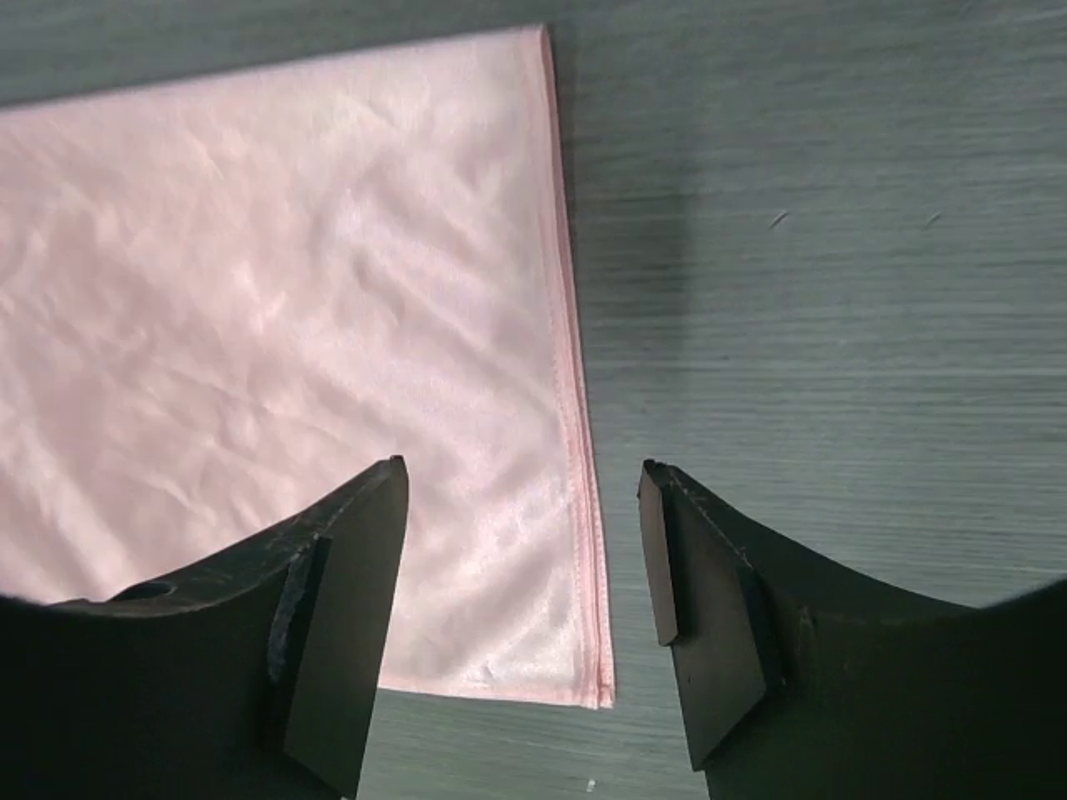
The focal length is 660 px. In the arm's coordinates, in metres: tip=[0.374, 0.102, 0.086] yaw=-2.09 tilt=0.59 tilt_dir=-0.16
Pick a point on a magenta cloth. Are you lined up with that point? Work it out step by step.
Magenta cloth: at (287, 275)
Where the gripper would land: (577, 387)
Offset right in the image ≈ -0.101 m
Offset up in the image ≈ 0.033 m
Image right, in the arm's axes = (cos(yaw), sin(yaw)) = (cos(-2.09), sin(-2.09)) = (-0.496, -0.868)
Image up, in the arm's axes = (-sin(yaw), cos(yaw)) = (0.868, -0.496)
Move = offset right * image right + offset up * image up = -0.101 * (-0.496, -0.868) + 0.033 * (0.868, -0.496) = (0.079, 0.071) m
Goal = tip + move = (0.374, 0.102) + (0.079, 0.071) = (0.453, 0.173) m
Length of the move = sqrt(0.079^2 + 0.071^2) = 0.106 m
Lined up (within 0.02 m)? 0.106 >= 0.02, so no
